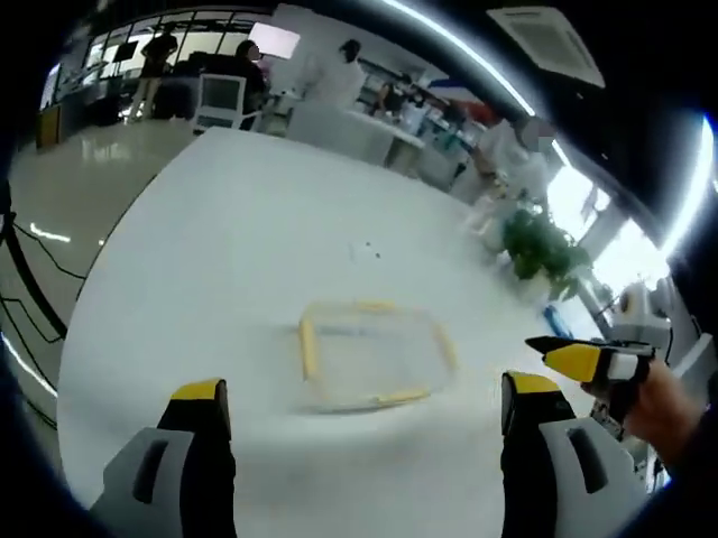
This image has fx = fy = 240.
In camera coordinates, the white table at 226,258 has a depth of 12 inches.
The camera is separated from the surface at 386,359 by 12 inches.
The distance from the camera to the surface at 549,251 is 22 inches.
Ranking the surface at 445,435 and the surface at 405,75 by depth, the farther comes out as the surface at 405,75.
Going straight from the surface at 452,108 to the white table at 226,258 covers 189 inches.
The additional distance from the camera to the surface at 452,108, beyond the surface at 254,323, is 128 inches.
